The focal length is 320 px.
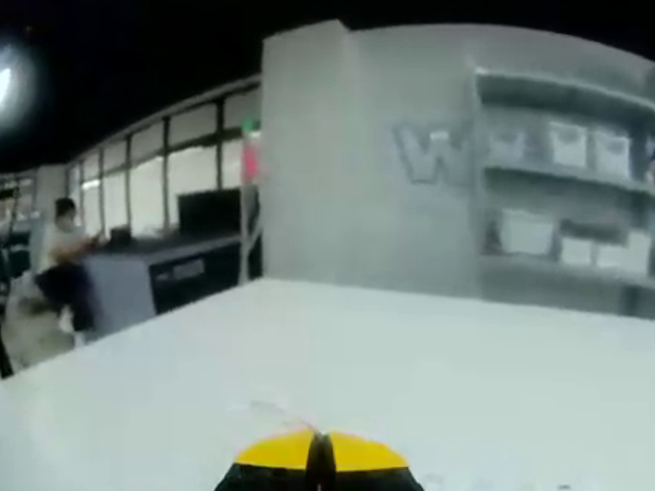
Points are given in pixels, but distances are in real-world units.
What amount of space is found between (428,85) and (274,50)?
1365 mm

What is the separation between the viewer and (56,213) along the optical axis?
71.14 inches

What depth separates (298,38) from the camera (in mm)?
2411

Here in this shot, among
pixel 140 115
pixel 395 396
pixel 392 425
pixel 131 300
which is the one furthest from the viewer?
pixel 140 115

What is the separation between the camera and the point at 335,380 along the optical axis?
0.40 metres

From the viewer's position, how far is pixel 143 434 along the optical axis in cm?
25.1

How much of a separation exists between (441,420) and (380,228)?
2206 millimetres

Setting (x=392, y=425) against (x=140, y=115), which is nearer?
(x=392, y=425)

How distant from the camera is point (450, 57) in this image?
213.7 cm

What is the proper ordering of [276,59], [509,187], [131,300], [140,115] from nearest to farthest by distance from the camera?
[131,300]
[509,187]
[276,59]
[140,115]

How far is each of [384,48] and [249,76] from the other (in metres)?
1.56

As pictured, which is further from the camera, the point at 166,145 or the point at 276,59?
the point at 166,145

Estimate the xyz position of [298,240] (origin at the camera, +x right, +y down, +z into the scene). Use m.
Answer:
(-0.232, -0.044, 2.603)

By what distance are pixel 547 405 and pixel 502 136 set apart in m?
1.89

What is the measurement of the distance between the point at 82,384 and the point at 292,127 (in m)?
2.50

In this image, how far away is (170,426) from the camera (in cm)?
27.1

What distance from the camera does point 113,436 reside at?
23.7 centimetres

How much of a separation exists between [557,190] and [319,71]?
6.929 feet

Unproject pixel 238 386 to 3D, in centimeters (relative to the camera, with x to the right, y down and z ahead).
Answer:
(-11.4, 18.0, 36.9)

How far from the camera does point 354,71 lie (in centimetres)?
234.3

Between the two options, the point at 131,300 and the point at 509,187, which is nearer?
the point at 131,300

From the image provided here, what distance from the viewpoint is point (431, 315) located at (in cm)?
64.7

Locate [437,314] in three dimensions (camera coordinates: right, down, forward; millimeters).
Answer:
(245, 146, 664)
